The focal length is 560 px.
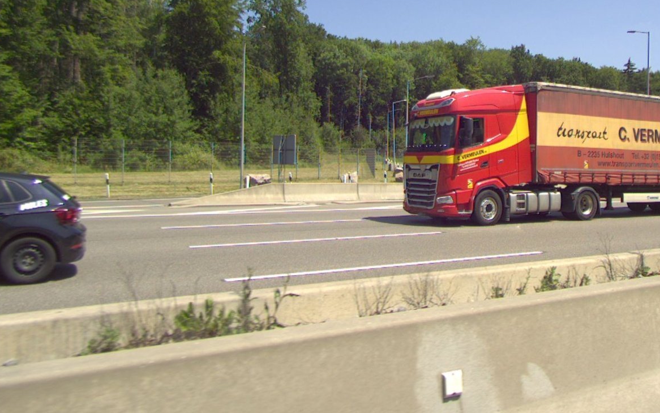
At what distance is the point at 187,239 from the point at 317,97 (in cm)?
6786

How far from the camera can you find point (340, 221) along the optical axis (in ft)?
48.6

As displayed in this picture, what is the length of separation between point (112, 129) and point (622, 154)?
36445 mm

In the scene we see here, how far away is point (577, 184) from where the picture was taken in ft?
56.3

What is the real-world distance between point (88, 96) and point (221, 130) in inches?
469

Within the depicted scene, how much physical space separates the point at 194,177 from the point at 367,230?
23745 mm

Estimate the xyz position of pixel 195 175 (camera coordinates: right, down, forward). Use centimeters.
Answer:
(-828, -188, 3563)

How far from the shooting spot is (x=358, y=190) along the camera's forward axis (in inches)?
1001

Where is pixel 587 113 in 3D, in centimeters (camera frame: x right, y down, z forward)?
(815, -281, 1673)

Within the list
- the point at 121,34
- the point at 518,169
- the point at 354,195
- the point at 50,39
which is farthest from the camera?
the point at 50,39

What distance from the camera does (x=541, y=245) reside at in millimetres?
10698

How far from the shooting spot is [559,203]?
1651cm

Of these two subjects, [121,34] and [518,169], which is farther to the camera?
[121,34]

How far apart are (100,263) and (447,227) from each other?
795 cm

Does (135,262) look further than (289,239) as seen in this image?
No

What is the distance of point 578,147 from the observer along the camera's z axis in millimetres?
16585

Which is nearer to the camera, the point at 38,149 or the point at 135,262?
the point at 135,262

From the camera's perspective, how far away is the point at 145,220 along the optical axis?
27.3 ft

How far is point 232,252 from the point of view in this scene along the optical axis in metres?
9.86

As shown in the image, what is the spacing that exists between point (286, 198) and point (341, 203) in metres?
3.07

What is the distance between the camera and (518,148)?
614 inches

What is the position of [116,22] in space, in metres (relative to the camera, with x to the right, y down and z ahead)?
(-16.39, -13.72, 43.99)

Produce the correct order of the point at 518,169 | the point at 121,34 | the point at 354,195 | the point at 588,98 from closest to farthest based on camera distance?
the point at 518,169 → the point at 588,98 → the point at 354,195 → the point at 121,34
